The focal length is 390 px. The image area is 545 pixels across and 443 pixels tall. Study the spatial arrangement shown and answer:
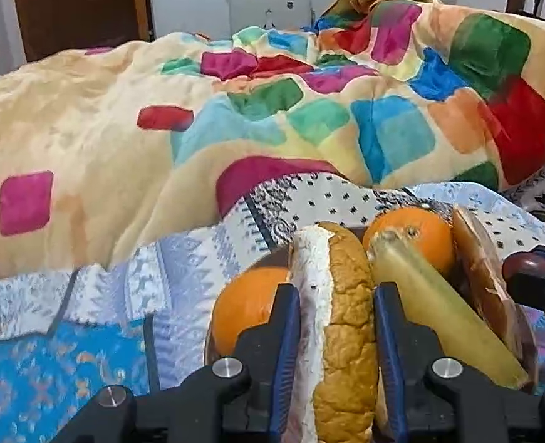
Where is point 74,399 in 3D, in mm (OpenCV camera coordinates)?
(-135, 117, 210)

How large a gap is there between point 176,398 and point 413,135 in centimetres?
49.7

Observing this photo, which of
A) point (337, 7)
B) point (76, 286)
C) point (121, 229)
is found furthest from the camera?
point (337, 7)

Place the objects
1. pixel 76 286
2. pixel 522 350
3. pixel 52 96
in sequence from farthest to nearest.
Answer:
1. pixel 52 96
2. pixel 76 286
3. pixel 522 350

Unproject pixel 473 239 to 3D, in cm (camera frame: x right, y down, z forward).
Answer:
(11.4, 1.1, 20.0)

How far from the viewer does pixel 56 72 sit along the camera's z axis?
0.65 m

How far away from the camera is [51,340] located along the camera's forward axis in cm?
25.6

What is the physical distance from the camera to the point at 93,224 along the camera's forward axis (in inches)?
16.11

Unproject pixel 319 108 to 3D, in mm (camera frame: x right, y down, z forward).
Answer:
(65, -161, 528)

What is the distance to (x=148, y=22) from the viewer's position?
5.486 ft

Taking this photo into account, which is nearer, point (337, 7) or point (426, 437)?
point (426, 437)

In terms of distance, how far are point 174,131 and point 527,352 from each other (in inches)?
18.78

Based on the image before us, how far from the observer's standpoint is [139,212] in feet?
1.38

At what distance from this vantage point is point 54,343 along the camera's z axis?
0.25 m

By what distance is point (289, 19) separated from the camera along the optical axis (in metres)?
1.47

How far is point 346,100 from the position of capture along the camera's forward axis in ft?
1.73

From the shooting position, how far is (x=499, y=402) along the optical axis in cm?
6.2

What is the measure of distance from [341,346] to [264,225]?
0.26 m

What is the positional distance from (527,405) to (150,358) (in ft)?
0.74

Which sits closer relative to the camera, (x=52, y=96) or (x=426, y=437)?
(x=426, y=437)

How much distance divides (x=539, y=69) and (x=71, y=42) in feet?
8.51

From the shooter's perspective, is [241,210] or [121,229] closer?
[241,210]

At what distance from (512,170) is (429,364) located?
20.95 inches
